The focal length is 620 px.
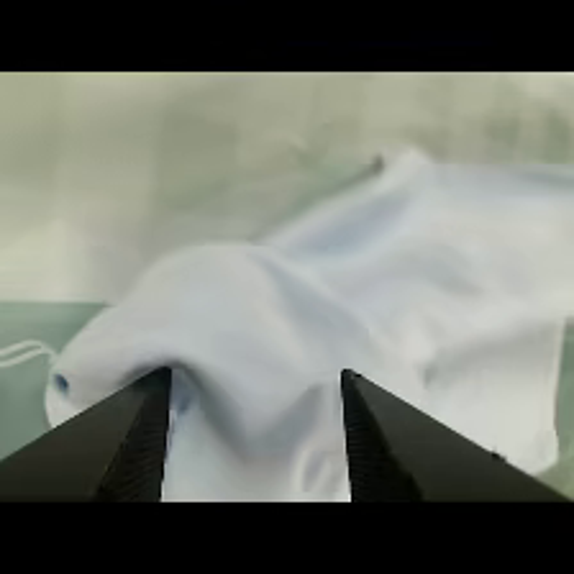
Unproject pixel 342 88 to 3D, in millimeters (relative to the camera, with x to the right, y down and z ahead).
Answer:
(37, -104, 306)

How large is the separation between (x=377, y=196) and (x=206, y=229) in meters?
0.12

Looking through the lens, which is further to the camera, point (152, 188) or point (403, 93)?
point (403, 93)

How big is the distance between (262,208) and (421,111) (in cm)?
12.7

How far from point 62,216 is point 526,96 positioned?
1.092 ft

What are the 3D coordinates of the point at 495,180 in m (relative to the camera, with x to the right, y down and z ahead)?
(0.153, -0.078, 0.412)

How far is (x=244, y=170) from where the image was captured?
0.28 m

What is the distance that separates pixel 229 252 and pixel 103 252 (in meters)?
0.06

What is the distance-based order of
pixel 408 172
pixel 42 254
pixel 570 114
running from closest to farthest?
pixel 42 254 → pixel 408 172 → pixel 570 114

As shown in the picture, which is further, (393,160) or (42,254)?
(393,160)

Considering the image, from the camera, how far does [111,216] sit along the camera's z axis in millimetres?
238

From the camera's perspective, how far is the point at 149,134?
24.3 cm

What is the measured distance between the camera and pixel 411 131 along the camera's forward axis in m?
0.34

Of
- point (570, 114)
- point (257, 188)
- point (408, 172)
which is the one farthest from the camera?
point (570, 114)

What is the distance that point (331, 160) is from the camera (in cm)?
30.9

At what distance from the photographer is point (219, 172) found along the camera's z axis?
0.27 m

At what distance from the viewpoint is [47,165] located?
0.22 meters

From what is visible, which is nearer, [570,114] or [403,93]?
[403,93]

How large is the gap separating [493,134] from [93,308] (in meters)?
0.29

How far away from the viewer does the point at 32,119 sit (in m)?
0.21

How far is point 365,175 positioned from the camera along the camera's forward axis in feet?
1.07

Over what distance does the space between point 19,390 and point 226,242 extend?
10.6 centimetres

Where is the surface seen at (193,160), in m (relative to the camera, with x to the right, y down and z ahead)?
(-0.031, -0.057, 0.258)
